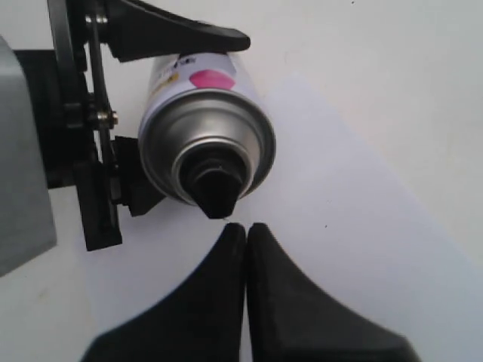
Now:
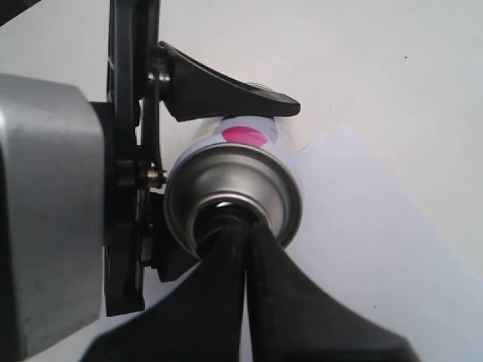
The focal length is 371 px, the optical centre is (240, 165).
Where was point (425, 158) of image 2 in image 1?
[371, 88]
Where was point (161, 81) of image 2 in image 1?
[99, 23]
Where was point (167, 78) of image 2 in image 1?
[105, 20]
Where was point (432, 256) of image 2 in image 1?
[376, 175]
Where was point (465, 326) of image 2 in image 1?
[404, 232]
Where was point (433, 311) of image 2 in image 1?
[377, 222]
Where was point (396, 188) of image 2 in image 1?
[345, 119]
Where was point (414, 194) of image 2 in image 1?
[361, 122]
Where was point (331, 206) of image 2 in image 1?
[288, 141]
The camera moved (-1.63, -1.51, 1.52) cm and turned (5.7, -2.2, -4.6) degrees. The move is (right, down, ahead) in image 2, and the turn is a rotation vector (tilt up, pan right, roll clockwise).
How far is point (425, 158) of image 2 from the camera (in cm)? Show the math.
In image 1: (371, 88)
Lens distortion: small
With the camera's turn undone = (371, 88) rotated by (-5.7, 2.2, 4.6) degrees = (390, 136)
Parallax in x = 390 - 425 = -35 px
Pixels from centre = 390 - 240 = 150 px
Depth = (focal length * move right - pixels from centre * move ahead) / parallax = (371 * (-1.63) - 150 * 1.52) / (-35) = (-604.73 - 228) / (-35) = -832.73 / (-35) = 23.8 cm
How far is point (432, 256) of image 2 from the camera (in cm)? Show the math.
In image 1: (376, 175)
Lens distortion: small
With the camera's turn undone = (376, 175) rotated by (-5.7, 2.2, 4.6) degrees = (391, 224)
Parallax in x = 391 - 432 = -41 px
Pixels from centre = 391 - 240 = 151 px
Depth = (focal length * move right - pixels from centre * move ahead) / parallax = (371 * (-1.63) - 151 * 1.52) / (-41) = (-604.73 - 229.52) / (-41) = -834.25 / (-41) = 20.3 cm
